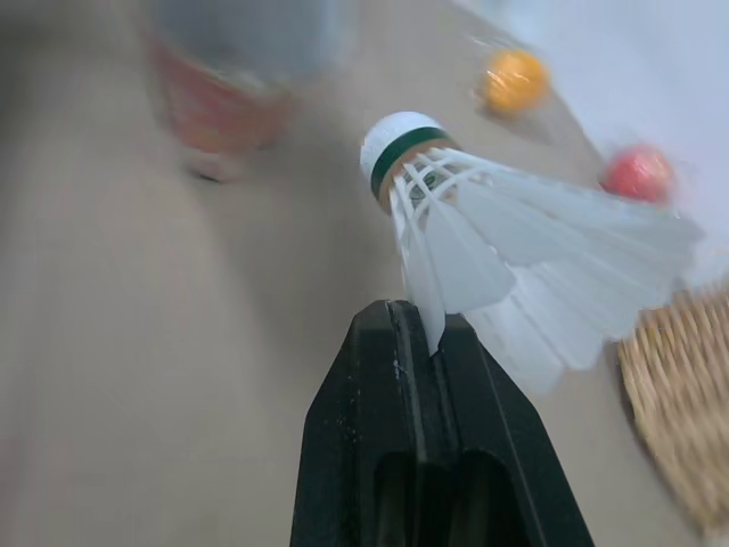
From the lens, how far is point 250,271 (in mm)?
232

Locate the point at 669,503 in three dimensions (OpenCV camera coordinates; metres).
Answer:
(0.221, 0.166, 0.320)

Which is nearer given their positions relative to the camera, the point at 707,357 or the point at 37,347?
the point at 37,347

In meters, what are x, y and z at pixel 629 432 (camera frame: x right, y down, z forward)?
(0.205, 0.122, 0.341)

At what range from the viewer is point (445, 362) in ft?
0.222

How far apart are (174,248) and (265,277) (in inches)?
1.84

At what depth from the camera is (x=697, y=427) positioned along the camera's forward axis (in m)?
0.331

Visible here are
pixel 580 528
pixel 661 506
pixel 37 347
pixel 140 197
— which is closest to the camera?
pixel 580 528

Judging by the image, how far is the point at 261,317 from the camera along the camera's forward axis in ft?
0.721

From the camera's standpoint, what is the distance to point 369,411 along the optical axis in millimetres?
60

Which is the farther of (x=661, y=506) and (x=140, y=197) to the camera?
(x=661, y=506)

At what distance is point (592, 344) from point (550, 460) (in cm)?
7.3

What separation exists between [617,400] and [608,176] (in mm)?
337

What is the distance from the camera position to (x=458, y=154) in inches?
4.69

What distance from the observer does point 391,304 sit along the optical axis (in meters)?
0.081

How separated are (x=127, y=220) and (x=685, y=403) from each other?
15.89 inches

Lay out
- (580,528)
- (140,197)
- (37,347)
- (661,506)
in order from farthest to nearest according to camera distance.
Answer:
(661,506), (140,197), (37,347), (580,528)

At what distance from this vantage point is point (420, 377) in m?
0.066

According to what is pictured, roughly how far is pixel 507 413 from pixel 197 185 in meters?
0.224

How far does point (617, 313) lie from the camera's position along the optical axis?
119 millimetres

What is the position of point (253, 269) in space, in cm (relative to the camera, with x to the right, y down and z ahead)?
(-5.8, -0.3, 23.3)

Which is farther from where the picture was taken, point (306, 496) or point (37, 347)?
point (37, 347)

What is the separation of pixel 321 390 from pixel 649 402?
1.255ft
